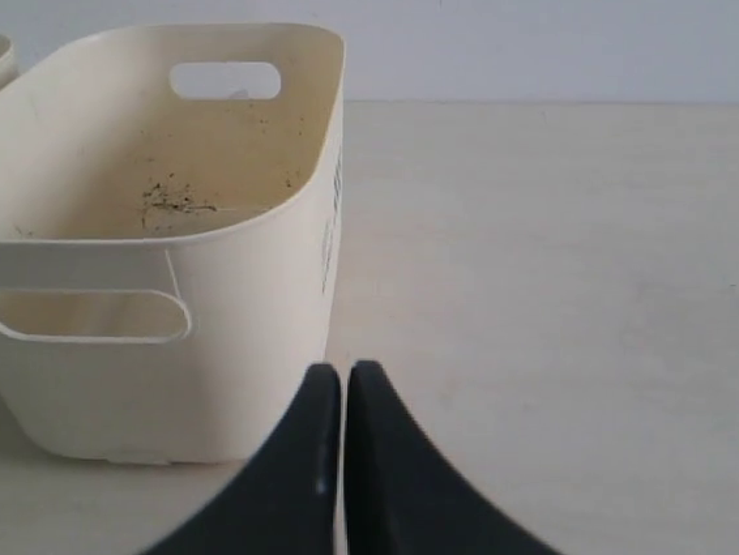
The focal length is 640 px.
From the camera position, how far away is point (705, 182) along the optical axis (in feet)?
1.656

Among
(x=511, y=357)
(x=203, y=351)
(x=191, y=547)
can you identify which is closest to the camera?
(x=191, y=547)

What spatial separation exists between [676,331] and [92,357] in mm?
310

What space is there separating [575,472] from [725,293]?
0.569ft

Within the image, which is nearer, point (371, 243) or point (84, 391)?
point (84, 391)

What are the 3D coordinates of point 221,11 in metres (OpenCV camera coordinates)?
(-0.146, -0.262, 0.617)

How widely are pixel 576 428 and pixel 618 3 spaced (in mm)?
418

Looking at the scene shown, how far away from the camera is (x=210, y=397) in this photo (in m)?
0.287

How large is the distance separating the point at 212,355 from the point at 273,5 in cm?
45.0

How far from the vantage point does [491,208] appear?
486 millimetres

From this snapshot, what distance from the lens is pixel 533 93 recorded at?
24.87 inches

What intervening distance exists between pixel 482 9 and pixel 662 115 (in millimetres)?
194

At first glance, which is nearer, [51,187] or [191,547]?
[191,547]

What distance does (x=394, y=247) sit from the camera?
450mm

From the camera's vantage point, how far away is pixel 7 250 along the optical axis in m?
0.230

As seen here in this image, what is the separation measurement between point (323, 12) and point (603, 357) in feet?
1.381

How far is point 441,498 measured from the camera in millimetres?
77

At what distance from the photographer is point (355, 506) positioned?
99 mm

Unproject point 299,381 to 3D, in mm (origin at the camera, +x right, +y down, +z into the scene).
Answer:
(-33, 49, 307)

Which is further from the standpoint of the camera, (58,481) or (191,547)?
(58,481)

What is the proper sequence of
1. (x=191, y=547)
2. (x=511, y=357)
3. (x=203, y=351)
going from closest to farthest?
1. (x=191, y=547)
2. (x=203, y=351)
3. (x=511, y=357)

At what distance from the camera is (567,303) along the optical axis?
399mm

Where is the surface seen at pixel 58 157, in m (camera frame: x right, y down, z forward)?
(-0.187, -0.072, 0.379)
